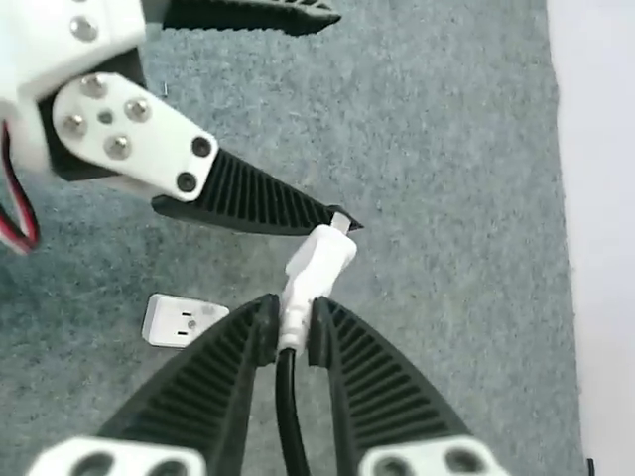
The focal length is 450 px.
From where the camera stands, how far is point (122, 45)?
0.101 metres

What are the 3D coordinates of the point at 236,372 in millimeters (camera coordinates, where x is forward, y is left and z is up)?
(98, 20, -29)

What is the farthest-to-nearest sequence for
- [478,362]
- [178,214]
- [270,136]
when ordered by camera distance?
1. [478,362]
2. [270,136]
3. [178,214]

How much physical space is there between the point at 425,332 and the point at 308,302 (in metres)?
0.273

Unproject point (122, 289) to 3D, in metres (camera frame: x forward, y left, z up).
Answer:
(0.285, 0.130, -0.032)

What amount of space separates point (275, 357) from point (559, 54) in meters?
0.477

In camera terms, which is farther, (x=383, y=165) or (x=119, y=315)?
(x=383, y=165)

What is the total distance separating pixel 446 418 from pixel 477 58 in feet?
1.348

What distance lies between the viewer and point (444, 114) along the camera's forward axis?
15.79 inches

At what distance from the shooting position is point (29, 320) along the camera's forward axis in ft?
0.862

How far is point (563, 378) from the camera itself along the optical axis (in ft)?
1.481

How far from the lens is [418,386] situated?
0.094 metres

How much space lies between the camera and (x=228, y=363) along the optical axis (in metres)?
0.099

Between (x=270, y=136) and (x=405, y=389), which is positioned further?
(x=270, y=136)

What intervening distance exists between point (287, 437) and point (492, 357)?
0.349 meters

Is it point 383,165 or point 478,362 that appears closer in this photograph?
point 383,165

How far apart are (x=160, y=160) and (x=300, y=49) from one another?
26.6cm

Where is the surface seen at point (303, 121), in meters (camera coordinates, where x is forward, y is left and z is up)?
(0.342, 0.019, 0.090)

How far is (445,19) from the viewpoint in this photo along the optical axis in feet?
1.336

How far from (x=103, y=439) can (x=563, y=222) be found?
48.0cm

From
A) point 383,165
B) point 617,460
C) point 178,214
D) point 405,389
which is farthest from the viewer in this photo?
point 617,460

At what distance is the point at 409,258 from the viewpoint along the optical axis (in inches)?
14.86

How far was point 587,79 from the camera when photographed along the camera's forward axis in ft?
1.437
